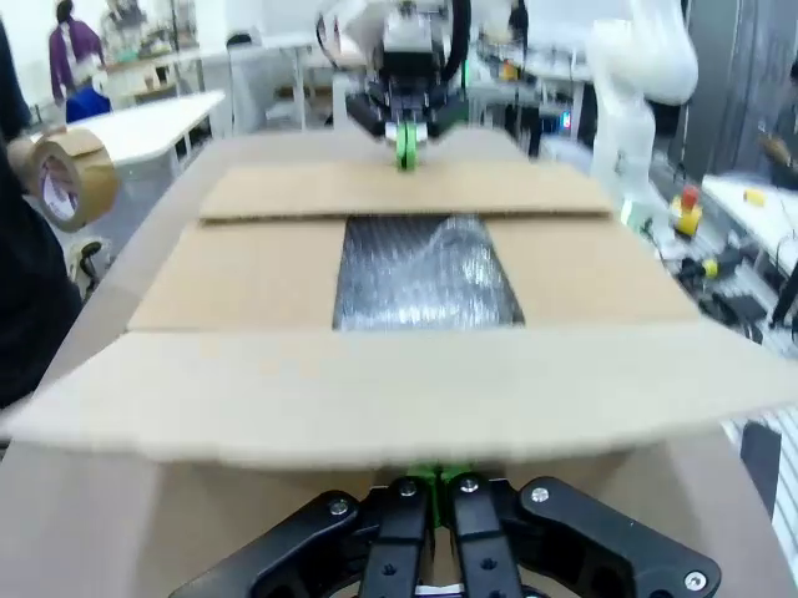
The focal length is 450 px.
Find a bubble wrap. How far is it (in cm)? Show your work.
Location: (430, 267)
Edges: (339, 274), (503, 270)
Size in pixels = sqrt((503 - 339)^2 + (274 - 270)^2) = 164 px
True size ≈ 10.4 cm
Depth = focal length * true size / size in pixels = 450 * 10.4 / 164 = 28.5 cm
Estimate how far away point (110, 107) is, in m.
2.795
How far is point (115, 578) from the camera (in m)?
0.204
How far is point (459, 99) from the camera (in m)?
0.425
